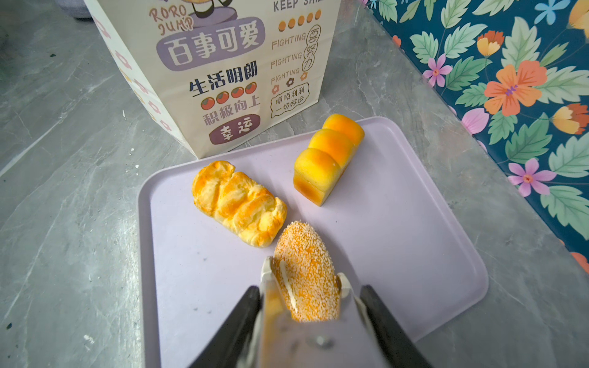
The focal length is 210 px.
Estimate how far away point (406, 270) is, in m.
0.261
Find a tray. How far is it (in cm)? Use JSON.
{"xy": [398, 239], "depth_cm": 27.7}
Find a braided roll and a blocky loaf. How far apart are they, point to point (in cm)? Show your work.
Braided roll: pixel (239, 204), depth: about 22.7 cm
Blocky loaf: pixel (328, 156), depth: about 23.3 cm
Offset in the image plane: about 11.1 cm
Depth offset = 23.3 - 22.7 = 0.6 cm
Total distance = sqrt(offset in the image plane^2 + depth offset^2) = sqrt(11.1^2 + 0.6^2) = 11.1 cm
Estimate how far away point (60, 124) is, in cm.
28.8
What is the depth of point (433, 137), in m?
0.362
